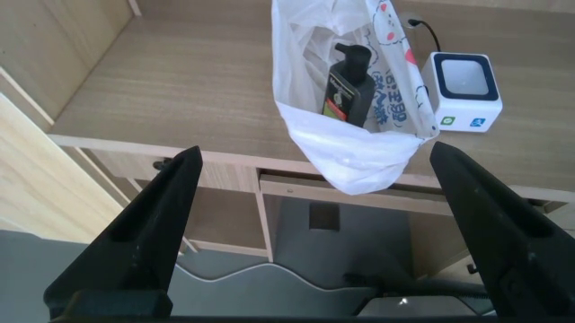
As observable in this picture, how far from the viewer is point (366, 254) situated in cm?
105.2

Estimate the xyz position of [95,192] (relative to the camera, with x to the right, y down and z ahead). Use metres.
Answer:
(-0.400, 0.053, 0.624)

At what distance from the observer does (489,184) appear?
97mm

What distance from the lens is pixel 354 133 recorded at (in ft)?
1.10

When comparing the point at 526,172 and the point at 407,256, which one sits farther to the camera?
the point at 407,256

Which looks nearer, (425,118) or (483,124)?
(425,118)

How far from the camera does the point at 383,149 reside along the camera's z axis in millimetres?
352

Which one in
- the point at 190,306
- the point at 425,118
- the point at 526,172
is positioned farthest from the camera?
the point at 190,306

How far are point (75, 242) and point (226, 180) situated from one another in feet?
2.97

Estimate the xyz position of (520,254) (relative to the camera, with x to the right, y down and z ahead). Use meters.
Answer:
(0.062, 0.023, 0.077)

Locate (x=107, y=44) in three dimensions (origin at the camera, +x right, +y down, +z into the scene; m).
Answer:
(-0.335, -0.233, 0.555)

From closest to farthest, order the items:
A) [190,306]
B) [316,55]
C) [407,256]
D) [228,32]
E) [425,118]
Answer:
[425,118] → [316,55] → [228,32] → [190,306] → [407,256]

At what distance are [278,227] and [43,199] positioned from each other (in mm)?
698

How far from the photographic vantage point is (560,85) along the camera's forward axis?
52.4 cm

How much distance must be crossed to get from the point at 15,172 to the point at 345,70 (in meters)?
0.66

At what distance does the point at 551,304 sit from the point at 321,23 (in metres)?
0.55

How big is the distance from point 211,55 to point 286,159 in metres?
0.27

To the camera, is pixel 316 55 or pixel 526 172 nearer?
pixel 526 172

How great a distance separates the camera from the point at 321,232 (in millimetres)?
1096

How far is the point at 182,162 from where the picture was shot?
11.4 cm

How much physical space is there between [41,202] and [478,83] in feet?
3.09

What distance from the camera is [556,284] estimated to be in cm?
6.7

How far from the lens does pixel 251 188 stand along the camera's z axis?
0.55 metres
